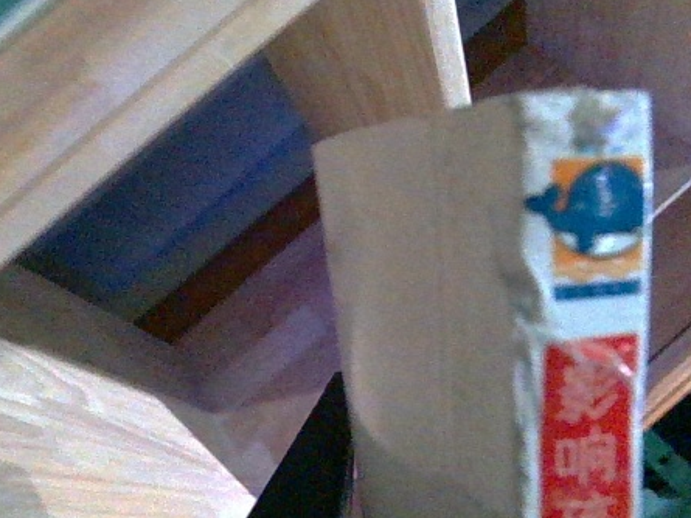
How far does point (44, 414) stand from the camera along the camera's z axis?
16.25 inches

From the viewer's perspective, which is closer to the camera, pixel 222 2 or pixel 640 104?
pixel 640 104

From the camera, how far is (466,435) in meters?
0.058

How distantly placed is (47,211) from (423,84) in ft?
0.615

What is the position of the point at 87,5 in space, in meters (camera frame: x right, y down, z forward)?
(-0.088, -0.086, 0.207)

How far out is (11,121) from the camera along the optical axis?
19.5cm

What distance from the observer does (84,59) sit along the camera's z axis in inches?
7.71

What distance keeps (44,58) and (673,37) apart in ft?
1.837

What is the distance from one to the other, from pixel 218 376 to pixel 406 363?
27.71 inches

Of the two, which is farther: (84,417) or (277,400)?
(277,400)

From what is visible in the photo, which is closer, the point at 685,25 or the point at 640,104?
the point at 640,104

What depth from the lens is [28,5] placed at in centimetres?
21.0

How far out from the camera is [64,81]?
195mm

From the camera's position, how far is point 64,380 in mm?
472

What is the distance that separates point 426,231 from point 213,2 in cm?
16.9

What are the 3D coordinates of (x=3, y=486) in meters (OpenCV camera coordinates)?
(-0.189, 0.126, 0.331)

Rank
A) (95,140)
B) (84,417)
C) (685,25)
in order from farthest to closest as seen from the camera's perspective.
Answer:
(685,25) > (84,417) > (95,140)

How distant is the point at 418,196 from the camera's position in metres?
0.062

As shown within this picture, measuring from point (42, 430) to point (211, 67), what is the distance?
0.987 ft

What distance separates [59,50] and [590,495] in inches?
8.23

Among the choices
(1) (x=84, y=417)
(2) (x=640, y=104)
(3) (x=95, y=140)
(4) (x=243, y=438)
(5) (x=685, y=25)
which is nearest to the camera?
(2) (x=640, y=104)

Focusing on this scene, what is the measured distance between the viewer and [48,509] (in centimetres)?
34.8

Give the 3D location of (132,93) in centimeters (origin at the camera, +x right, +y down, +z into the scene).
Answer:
(-7.0, -5.4, 20.1)
